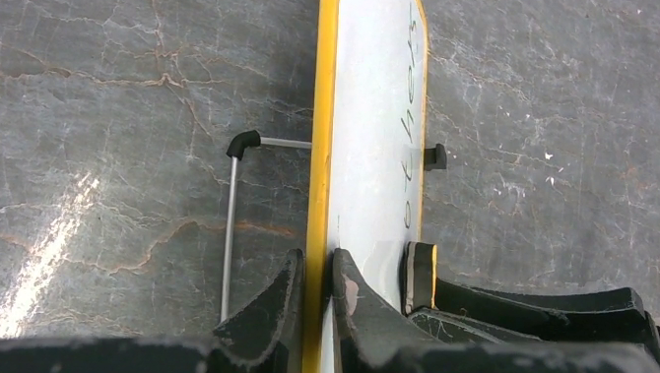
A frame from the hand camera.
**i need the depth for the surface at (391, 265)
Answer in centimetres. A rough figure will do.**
Around 22cm.

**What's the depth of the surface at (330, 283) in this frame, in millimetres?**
138mm, roughly.

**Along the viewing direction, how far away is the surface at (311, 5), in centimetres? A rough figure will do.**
Around 32cm.

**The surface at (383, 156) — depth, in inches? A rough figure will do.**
I'd estimate 8in.

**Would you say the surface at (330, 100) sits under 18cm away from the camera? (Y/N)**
Y

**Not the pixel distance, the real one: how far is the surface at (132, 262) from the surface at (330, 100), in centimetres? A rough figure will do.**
I'd say 19cm.

